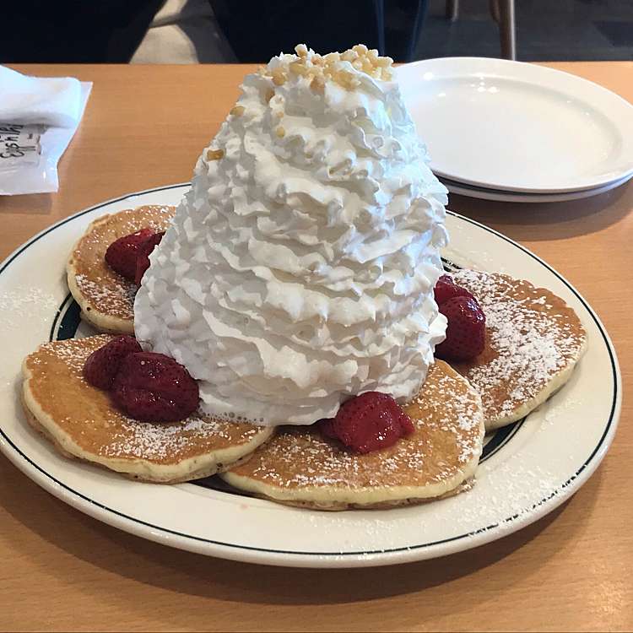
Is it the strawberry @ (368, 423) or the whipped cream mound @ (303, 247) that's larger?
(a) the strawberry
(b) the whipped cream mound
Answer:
b
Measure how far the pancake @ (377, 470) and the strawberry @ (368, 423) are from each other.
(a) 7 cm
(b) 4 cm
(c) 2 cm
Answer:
c
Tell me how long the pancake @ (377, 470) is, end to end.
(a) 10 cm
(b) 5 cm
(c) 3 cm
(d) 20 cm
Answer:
a
